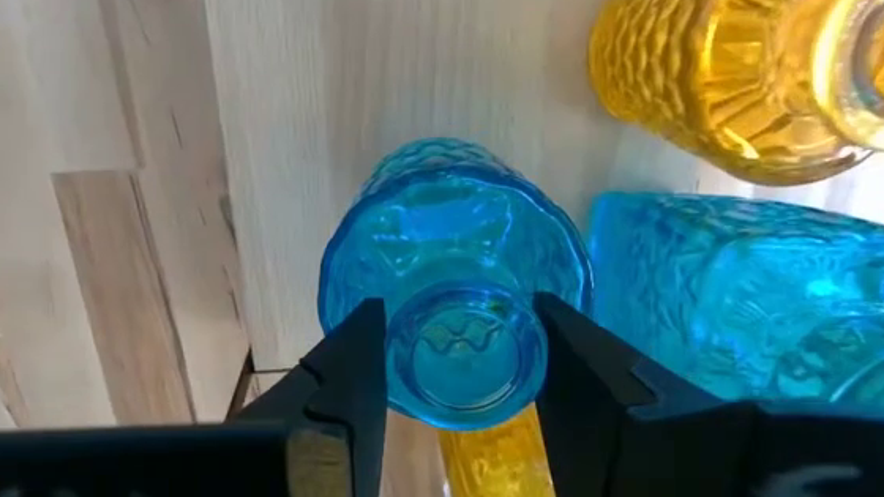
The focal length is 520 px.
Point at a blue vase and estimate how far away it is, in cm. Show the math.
Location: (453, 240)
Edges: (388, 389), (521, 176)
Apparent span = sqrt((521 - 388)^2 + (389 - 176)^2) = 251 px
Real span ≈ 5.2 cm
Distance from the camera = focal length * real span / apparent span = 520 * 5.2 / 251 = 10.8 cm
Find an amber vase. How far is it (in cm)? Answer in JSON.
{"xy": [745, 43], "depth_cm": 12.2}
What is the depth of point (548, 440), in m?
0.089
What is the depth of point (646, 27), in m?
0.153
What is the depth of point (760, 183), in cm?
14.7
